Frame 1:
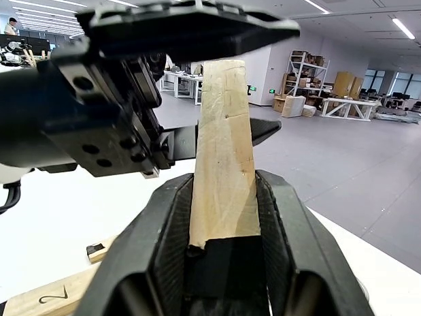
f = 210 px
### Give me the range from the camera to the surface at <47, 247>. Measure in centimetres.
About 31.4 centimetres

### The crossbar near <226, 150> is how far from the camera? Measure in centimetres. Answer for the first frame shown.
About 10.3 centimetres

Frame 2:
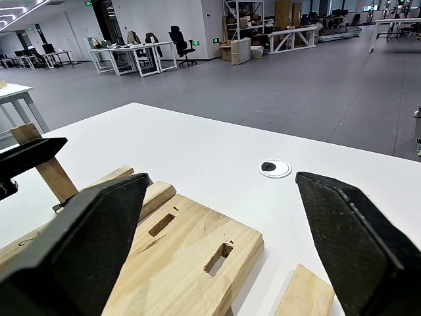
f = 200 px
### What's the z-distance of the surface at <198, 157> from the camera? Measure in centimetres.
About 43.0 centimetres

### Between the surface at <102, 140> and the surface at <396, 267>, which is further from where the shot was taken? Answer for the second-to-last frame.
The surface at <396, 267>

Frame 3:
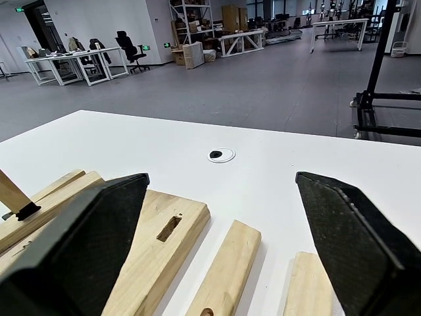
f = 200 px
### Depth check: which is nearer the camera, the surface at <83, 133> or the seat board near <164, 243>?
The seat board near <164, 243>

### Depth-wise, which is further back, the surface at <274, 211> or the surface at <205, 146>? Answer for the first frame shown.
The surface at <205, 146>

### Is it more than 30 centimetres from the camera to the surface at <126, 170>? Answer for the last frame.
Yes

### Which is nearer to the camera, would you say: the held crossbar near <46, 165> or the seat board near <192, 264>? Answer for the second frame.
The seat board

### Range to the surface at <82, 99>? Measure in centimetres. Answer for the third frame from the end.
About 10.1 centimetres

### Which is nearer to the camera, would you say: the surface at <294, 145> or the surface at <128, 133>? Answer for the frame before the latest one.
The surface at <294, 145>

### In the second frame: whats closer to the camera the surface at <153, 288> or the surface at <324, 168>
The surface at <153, 288>

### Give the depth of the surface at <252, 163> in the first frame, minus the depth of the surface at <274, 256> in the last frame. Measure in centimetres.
-12.4 centimetres

